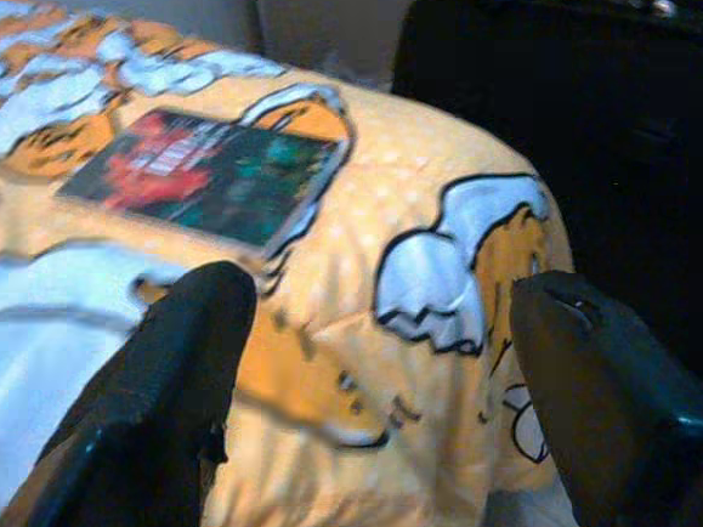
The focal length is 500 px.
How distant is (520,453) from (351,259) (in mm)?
394

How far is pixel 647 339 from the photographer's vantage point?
72mm

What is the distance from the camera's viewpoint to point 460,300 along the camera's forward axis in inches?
15.53

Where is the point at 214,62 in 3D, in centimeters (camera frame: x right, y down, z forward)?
(-17.8, -26.0, 63.3)

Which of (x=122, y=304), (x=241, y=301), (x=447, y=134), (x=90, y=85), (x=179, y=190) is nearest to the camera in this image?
(x=241, y=301)

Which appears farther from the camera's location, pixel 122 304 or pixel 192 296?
pixel 122 304

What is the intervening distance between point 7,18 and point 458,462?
3.473 ft

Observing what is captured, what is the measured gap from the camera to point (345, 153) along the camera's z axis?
442mm

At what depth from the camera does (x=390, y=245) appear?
37.7 cm

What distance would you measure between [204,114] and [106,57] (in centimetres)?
27.3

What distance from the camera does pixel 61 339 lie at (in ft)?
0.790

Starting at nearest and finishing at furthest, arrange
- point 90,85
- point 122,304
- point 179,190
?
point 122,304 → point 179,190 → point 90,85

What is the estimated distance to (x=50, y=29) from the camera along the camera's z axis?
814 millimetres

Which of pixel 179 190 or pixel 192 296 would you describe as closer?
pixel 192 296

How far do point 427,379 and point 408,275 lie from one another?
0.251 ft

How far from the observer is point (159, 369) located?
6.3 cm

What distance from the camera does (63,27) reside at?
81.3cm

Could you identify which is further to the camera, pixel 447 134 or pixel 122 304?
pixel 447 134

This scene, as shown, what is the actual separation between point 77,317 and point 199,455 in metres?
0.217

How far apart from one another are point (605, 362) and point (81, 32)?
93.4cm

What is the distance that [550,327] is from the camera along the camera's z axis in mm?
85

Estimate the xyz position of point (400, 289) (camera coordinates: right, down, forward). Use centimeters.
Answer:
(3.5, 1.9, 36.4)

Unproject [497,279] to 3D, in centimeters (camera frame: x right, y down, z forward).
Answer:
(12.7, 1.4, 43.9)
